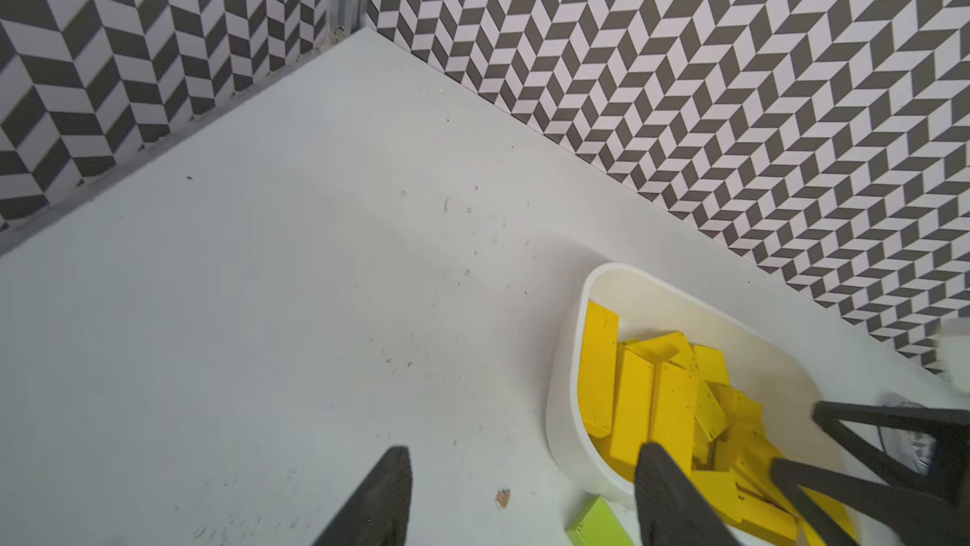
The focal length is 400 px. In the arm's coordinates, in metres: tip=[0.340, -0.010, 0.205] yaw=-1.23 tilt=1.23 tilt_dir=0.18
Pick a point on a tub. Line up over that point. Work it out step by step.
Tub: pixel (563, 387)
Going straight down, the gripper lands at: (367, 541)
Error right in the image ≈ 0.102 m
Error up in the image ≈ 0.074 m
Image right, in the arm's axes = (cos(yaw), sin(yaw)) = (cos(-1.23), sin(-1.23)) = (0.334, -0.942)
Image up, in the arm's axes = (-sin(yaw), cos(yaw)) = (0.942, 0.334)
Move = error right × image right + error up × image up = 0.102 × (0.334, -0.942) + 0.074 × (0.942, 0.334) = (0.104, -0.071) m
Target = tip + move = (0.340, -0.010) + (0.104, -0.071) = (0.444, -0.081) m
Length of the move = √(0.104² + (-0.071)²) = 0.126 m
Lined up before the move (within 0.02 m)? 0.126 ≥ 0.02, so no
